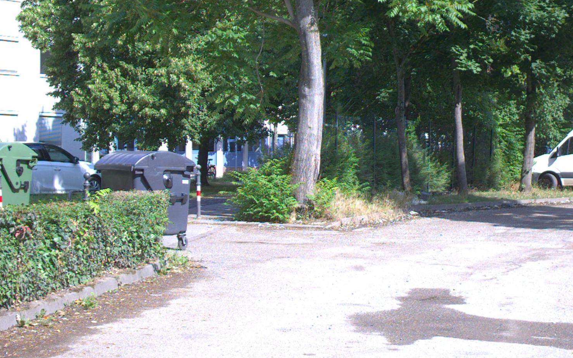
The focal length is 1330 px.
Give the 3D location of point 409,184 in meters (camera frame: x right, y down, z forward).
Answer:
(3.08, 0.13, 33.27)

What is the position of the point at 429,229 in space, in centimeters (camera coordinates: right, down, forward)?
(293, 104, 2724)

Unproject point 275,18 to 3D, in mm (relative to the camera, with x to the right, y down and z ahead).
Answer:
(-221, -3062, 25617)

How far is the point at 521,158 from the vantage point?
47.4 metres

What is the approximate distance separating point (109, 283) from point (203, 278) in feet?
9.72

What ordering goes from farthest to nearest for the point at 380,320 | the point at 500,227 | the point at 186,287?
the point at 500,227 → the point at 186,287 → the point at 380,320

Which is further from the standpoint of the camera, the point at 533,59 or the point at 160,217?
the point at 533,59

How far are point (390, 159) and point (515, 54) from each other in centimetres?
792

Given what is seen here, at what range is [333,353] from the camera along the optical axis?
1084 cm

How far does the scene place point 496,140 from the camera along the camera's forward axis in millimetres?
45095

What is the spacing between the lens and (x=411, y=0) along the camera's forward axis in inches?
953

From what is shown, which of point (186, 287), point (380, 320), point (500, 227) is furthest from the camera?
point (500, 227)

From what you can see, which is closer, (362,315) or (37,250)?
(37,250)

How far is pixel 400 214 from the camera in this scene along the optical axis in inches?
1126

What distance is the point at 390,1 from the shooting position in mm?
28007

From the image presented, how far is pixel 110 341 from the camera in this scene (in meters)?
10.9

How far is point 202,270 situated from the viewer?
17496 mm

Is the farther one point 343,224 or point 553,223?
point 553,223

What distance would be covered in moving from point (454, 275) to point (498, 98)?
2272 cm

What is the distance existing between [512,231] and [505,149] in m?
18.7

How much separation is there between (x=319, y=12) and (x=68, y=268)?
44.7 feet

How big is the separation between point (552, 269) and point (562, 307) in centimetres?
491

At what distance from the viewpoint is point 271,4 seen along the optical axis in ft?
87.0
